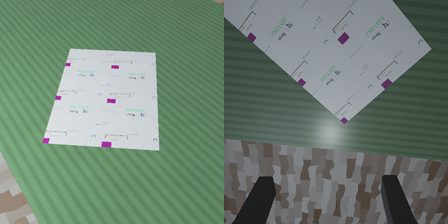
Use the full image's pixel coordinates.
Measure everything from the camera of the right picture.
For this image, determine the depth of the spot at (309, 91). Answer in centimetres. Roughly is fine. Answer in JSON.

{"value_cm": 40}

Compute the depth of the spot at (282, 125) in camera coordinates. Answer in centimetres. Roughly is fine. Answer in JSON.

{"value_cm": 44}

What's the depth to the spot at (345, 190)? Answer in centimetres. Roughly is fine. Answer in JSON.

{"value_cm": 131}

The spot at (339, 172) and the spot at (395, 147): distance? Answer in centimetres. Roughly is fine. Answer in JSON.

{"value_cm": 86}

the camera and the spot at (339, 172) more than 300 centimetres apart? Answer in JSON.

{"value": false}

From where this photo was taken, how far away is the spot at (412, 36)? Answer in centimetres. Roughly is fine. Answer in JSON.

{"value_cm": 35}

